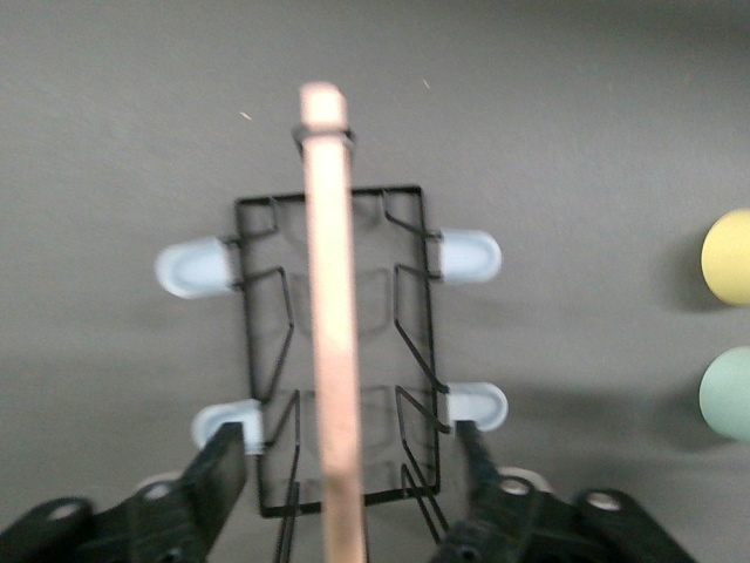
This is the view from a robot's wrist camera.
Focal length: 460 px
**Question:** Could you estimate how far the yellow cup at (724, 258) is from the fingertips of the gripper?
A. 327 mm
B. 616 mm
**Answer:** A

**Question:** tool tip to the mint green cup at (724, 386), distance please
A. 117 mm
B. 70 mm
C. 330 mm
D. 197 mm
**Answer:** C

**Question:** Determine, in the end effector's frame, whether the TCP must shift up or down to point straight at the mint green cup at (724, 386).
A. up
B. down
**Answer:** B

